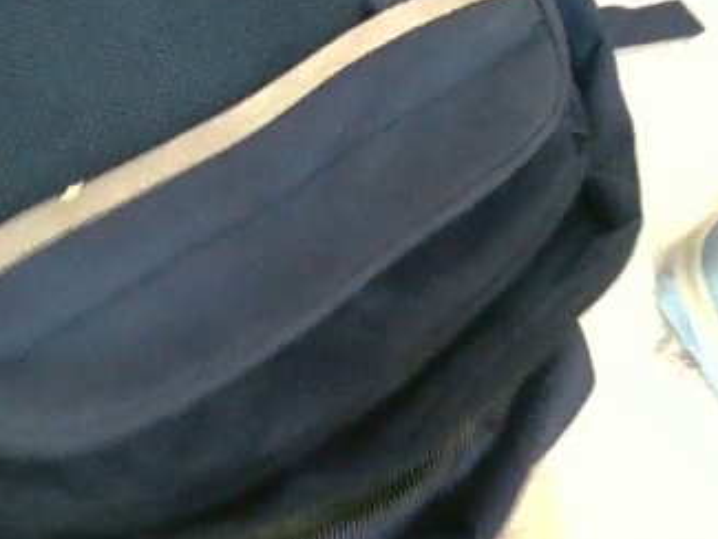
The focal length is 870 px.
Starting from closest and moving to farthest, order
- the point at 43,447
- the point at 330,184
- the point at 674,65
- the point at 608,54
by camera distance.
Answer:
the point at 43,447 → the point at 330,184 → the point at 608,54 → the point at 674,65

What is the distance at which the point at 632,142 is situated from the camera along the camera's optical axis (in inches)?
12.03

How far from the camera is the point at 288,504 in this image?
0.223 metres

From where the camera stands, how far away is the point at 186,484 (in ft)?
0.712

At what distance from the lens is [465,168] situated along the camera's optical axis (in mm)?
264

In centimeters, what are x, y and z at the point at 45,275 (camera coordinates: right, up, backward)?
(-7.5, -0.2, -20.7)

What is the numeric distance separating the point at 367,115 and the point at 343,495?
0.353 ft

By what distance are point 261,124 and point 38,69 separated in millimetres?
59

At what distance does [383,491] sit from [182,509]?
0.171 ft

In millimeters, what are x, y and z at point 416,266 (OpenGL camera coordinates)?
(16, 1, -250)

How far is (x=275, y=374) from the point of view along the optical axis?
22.8 centimetres

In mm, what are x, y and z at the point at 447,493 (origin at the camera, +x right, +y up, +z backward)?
(25, -64, -243)

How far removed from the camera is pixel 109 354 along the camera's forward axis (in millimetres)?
206

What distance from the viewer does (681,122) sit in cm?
44.0

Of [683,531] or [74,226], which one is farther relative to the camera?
[683,531]

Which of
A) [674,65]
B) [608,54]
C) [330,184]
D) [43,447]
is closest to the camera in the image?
[43,447]

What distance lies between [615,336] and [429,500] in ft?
0.527

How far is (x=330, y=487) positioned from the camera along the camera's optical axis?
0.227 m

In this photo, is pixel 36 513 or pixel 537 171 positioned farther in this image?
pixel 537 171

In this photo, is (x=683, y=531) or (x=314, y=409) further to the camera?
(x=683, y=531)

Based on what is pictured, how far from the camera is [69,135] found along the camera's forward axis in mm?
222

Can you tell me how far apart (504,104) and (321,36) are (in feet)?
0.204

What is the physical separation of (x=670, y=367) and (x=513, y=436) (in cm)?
15.5
